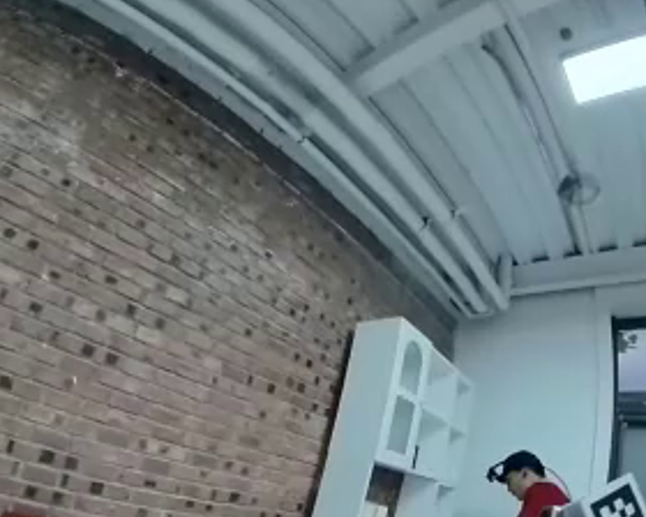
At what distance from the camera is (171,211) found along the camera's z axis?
4.093ft

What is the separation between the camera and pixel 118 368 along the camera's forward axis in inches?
37.14

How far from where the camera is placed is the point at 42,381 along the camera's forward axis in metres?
0.764

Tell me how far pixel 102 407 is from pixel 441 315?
242.6cm

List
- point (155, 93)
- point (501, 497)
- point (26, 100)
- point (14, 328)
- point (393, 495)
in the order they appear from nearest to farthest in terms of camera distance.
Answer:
point (14, 328)
point (26, 100)
point (155, 93)
point (393, 495)
point (501, 497)

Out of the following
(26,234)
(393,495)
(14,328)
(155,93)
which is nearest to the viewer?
(14,328)

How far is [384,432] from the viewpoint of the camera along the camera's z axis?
4.354 feet

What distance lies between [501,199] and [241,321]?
5.978 feet

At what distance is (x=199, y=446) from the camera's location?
1.057m

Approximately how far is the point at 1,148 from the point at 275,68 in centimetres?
106.9

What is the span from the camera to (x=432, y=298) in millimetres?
2614

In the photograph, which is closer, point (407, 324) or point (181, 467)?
point (181, 467)

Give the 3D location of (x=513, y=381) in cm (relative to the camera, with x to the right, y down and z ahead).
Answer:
(135.1, 77.3, 223.3)

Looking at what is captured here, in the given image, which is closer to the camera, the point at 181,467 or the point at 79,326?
the point at 79,326

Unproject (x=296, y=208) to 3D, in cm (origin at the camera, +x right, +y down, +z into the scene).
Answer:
(-12.4, -24.0, 173.5)

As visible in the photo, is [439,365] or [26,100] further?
[439,365]

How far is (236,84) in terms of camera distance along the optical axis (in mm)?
1437

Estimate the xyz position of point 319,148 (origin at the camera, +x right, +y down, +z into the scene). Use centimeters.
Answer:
(-1.0, -52.3, 172.9)

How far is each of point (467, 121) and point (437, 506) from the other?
6.964ft

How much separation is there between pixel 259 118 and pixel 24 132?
1.039 metres

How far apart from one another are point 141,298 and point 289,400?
0.759 m

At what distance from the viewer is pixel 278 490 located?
1240 millimetres

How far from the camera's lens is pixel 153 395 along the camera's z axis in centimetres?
99.8
